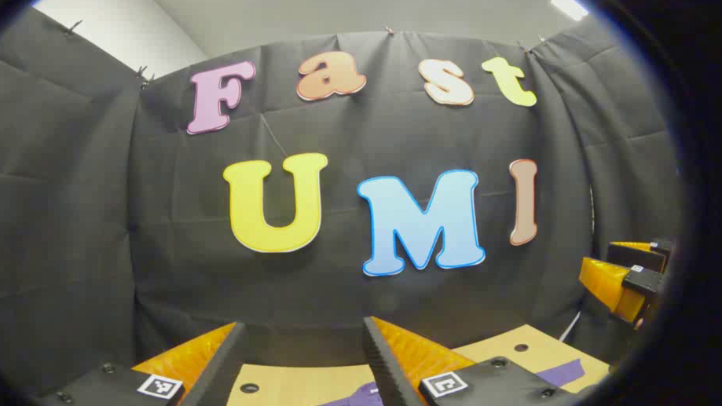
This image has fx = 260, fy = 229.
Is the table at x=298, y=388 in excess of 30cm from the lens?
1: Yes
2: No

1

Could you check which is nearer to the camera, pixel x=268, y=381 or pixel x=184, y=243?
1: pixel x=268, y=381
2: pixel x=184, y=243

1

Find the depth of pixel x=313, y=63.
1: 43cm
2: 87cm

2

